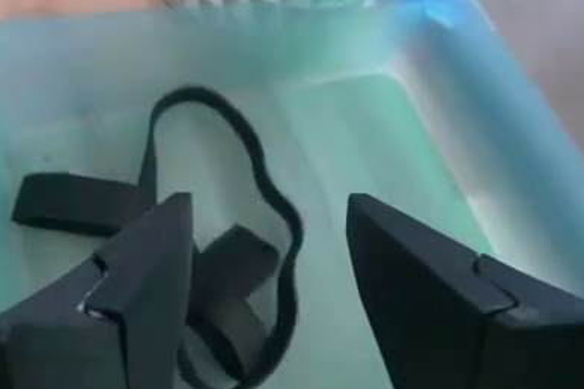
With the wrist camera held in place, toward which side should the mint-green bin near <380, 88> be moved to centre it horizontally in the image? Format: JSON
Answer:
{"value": "left"}
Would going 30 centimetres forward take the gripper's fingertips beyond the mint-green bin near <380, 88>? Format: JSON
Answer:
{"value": true}
